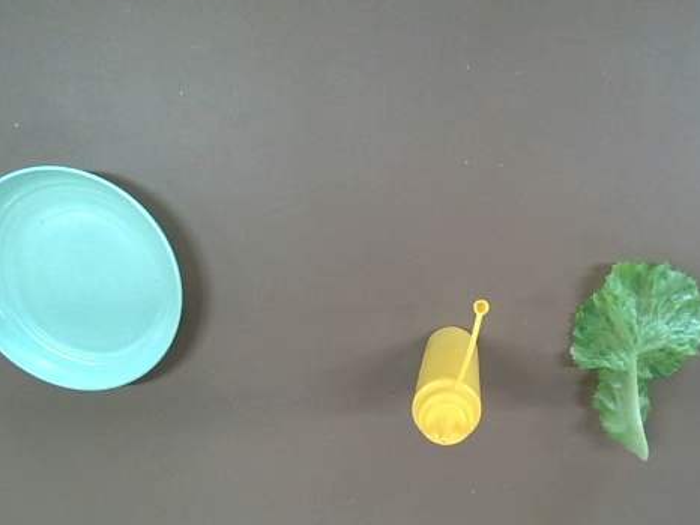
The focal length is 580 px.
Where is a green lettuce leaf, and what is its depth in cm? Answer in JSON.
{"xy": [646, 321], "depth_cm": 50.2}
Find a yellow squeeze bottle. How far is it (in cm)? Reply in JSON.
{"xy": [446, 408], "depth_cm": 38.9}
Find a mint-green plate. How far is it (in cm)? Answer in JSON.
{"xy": [68, 276], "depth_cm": 52.5}
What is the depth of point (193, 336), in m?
0.543
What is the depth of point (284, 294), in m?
0.527
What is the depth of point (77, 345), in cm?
54.3
